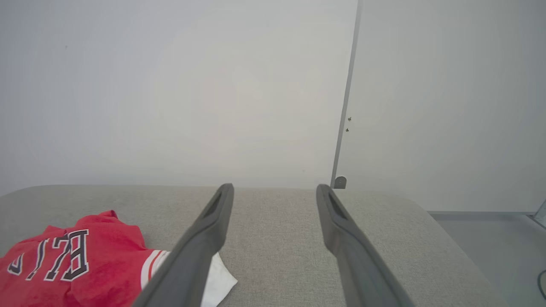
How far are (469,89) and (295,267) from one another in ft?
2.419

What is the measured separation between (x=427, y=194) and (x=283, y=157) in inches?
23.18

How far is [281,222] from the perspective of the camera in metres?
0.409

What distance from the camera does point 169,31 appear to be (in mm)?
527

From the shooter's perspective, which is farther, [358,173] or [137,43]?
[358,173]

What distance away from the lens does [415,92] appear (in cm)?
63.3

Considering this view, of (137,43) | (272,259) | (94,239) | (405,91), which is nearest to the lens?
(94,239)

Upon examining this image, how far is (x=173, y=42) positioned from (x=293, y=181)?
534 millimetres

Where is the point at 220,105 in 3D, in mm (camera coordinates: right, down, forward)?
(-149, -136, 613)

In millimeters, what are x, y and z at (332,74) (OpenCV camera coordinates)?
(163, -212, 574)

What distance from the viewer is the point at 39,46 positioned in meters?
0.535

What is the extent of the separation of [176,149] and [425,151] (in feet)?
2.727

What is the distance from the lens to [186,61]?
560 mm

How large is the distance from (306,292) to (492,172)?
2.928ft

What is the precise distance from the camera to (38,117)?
626 mm

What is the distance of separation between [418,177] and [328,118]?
1.434 ft

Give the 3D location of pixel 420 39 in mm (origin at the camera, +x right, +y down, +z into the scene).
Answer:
(407, -309, 568)

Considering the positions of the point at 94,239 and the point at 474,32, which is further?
the point at 474,32

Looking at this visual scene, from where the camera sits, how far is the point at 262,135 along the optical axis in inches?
25.80

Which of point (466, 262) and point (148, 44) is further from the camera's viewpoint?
point (148, 44)

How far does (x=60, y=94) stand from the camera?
593 mm

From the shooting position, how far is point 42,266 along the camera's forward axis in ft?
0.810

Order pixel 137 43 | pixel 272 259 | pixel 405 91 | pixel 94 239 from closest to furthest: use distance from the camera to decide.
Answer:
pixel 94 239
pixel 272 259
pixel 137 43
pixel 405 91
